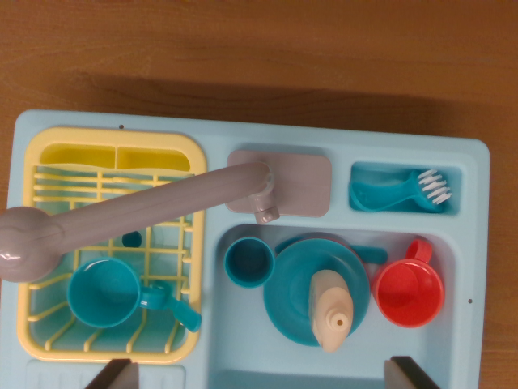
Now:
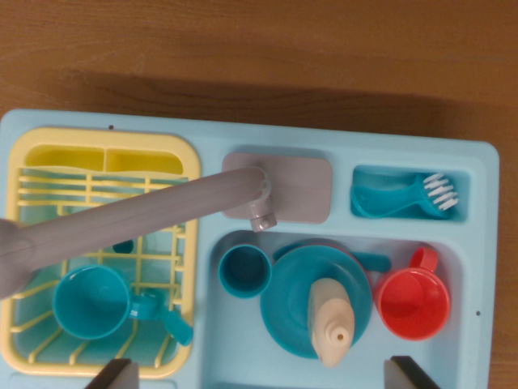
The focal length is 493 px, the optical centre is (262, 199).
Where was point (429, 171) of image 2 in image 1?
[423, 167]
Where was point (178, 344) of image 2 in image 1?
[187, 330]
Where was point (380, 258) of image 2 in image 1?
[377, 251]
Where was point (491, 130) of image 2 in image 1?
[483, 128]
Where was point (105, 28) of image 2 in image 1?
[113, 32]
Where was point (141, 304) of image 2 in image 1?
[150, 294]
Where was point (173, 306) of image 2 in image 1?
[181, 297]
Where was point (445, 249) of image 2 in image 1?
[439, 241]
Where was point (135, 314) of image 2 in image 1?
[145, 303]
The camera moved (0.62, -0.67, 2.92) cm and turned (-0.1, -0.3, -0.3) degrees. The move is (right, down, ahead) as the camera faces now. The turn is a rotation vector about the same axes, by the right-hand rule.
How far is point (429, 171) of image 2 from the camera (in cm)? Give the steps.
In image 1: (423, 167)
Lens distortion: small
Corrected for the turn = (423, 167) rotated by (0.1, 0.3, 0.3) degrees = (426, 167)
Shift in y = 167 − 171 = -4 px, too small to triangulate
Depth ≈ 55.5 cm
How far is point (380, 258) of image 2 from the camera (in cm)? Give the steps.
In image 1: (377, 251)
Lens distortion: small
Corrected for the turn = (377, 251) rotated by (0.1, 0.3, 0.3) degrees = (379, 251)
Shift in y = 251 − 258 = -7 px, too small to triangulate
Depth ≈ 60.6 cm
